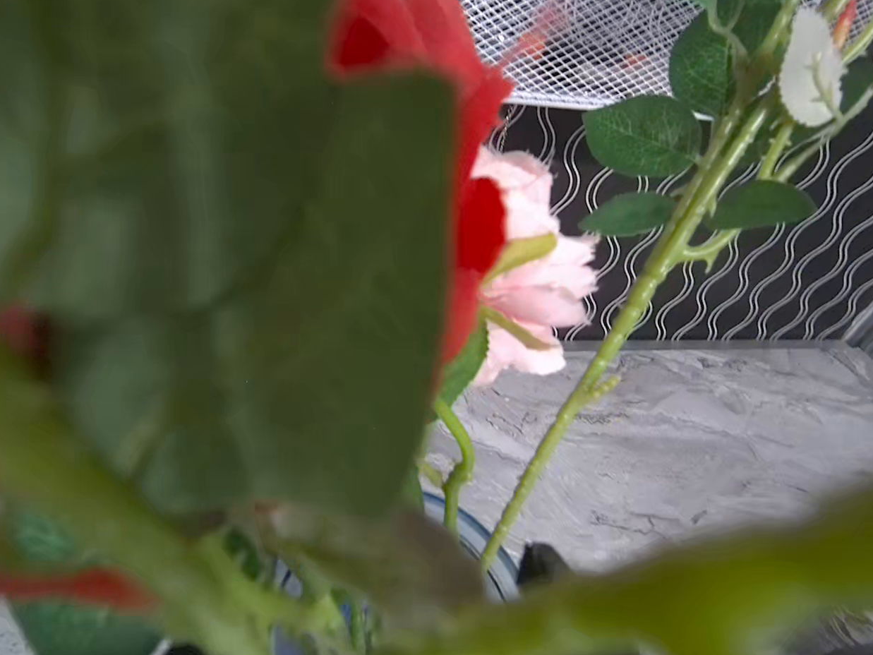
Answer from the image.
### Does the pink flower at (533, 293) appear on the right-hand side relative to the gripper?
Yep

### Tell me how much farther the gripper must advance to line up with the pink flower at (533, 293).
Around 62 mm

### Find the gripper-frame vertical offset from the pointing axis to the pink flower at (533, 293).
Up 35 mm

